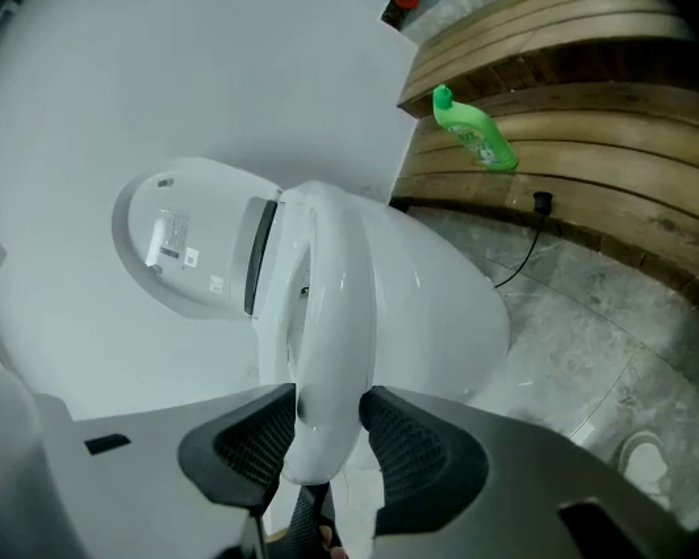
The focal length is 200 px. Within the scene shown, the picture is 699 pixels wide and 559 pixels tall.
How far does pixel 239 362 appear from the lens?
0.790m

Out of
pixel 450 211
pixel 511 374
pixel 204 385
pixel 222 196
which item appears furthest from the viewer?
pixel 204 385

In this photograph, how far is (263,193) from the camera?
1.489 feet

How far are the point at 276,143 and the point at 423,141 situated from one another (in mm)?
491

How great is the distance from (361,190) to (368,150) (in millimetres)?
147

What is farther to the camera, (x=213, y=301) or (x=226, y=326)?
(x=226, y=326)

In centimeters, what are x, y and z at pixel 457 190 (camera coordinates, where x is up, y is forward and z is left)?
(23.4, 47.1, -28.4)

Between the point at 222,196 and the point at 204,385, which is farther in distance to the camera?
the point at 204,385

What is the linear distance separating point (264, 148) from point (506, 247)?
723 millimetres

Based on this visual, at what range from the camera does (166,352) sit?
0.631 m

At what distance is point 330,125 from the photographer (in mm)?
565

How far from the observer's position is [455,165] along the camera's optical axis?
48.2cm

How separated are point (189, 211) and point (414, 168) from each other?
0.716m

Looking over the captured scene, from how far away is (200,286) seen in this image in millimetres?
498

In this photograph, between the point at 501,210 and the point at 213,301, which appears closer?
the point at 501,210

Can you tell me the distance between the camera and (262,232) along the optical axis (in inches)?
17.10

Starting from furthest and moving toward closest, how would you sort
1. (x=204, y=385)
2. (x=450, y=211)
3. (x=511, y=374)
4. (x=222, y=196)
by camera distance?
(x=204, y=385)
(x=450, y=211)
(x=222, y=196)
(x=511, y=374)

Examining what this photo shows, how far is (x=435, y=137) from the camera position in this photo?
559 mm

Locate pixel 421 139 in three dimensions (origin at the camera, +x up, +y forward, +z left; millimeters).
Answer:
(501, 623, -260)

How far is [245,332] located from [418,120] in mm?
1098

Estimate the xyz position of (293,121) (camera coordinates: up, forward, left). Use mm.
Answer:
(500, 523, 165)

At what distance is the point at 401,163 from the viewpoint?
0.698 metres

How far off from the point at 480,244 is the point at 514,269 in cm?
11.7
